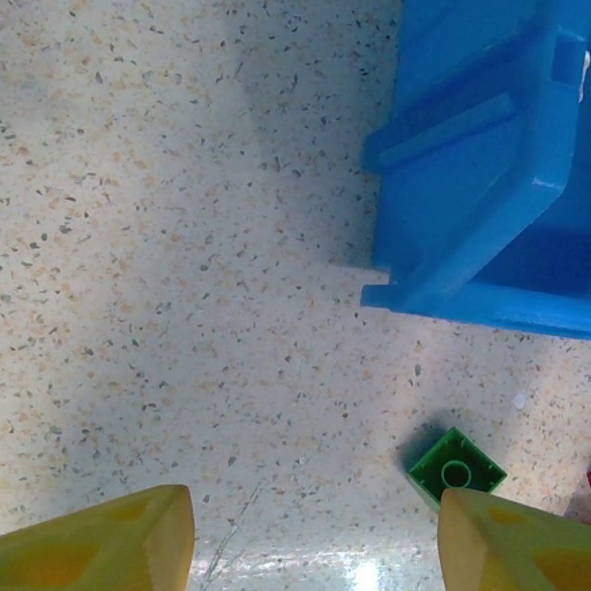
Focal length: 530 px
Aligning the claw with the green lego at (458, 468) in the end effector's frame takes 0.066 m right and 0.097 m down.
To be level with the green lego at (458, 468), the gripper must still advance 0.119 m.
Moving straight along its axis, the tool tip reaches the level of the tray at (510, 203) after 0.062 m.
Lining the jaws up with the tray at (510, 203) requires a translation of 0.048 m right and 0.040 m up.
